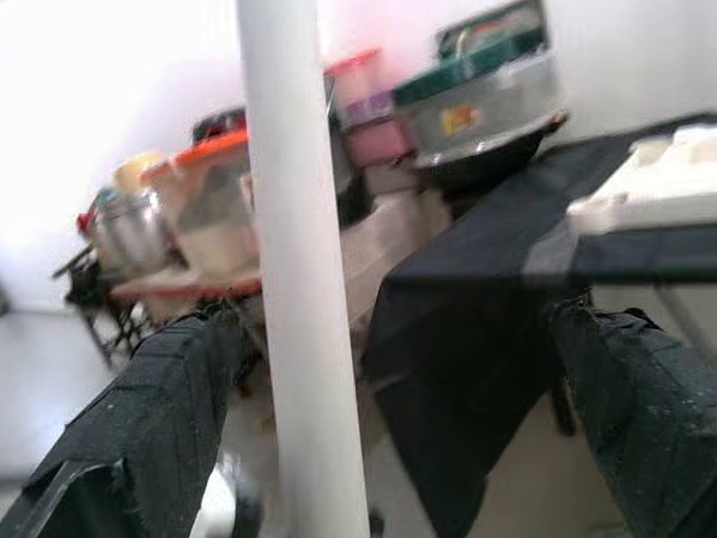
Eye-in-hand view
Which is the far one, the surface at (398, 385) or the surface at (116, 415)?
1: the surface at (398, 385)
2: the surface at (116, 415)
Answer:
1: the surface at (398, 385)
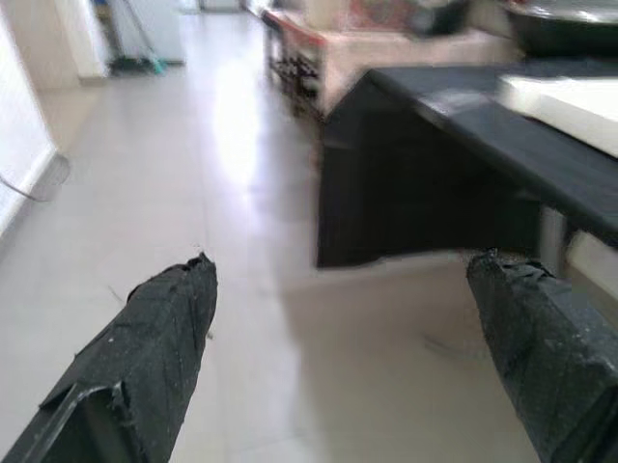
Which is the far one, the surface at (525, 352) or the surface at (374, 162)?
1: the surface at (374, 162)
2: the surface at (525, 352)
Answer:
1: the surface at (374, 162)
